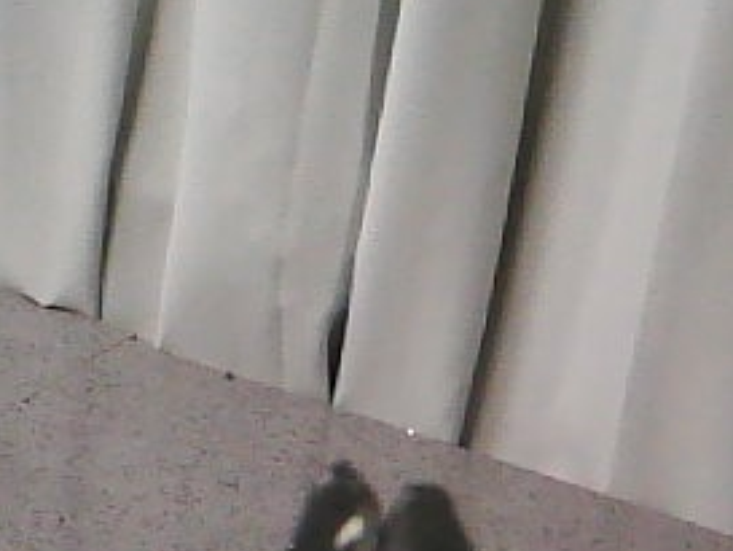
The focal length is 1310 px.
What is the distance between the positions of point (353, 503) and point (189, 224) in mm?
651

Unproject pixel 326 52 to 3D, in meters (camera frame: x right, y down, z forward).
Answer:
(-0.021, -0.119, 0.694)

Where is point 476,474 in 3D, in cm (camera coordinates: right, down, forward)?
(6.0, 10.8, 72.0)

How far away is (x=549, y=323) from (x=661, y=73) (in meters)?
0.153

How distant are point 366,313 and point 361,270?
2.5cm

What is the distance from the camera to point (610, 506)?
70.9cm

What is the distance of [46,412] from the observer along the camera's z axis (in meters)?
0.704

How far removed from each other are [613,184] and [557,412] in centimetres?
13.3

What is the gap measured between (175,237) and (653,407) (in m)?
0.286

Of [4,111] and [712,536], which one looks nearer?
[712,536]

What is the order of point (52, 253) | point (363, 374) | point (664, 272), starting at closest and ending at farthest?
point (664, 272) < point (363, 374) < point (52, 253)

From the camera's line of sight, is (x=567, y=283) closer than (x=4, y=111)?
Yes

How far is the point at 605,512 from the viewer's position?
0.705 m

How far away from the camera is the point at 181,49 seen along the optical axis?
766 mm

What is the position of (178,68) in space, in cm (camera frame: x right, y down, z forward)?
(-11.1, -12.2, 77.0)

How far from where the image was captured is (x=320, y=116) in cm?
70.4

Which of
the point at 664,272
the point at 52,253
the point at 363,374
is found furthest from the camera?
the point at 52,253

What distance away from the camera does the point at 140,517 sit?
62.8 cm

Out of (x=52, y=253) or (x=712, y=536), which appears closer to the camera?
(x=712, y=536)

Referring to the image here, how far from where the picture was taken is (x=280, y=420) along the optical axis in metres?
0.738

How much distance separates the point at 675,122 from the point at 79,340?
0.372 meters

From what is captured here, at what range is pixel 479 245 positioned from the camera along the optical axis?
71.1cm

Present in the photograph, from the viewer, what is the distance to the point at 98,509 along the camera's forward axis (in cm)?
62.9
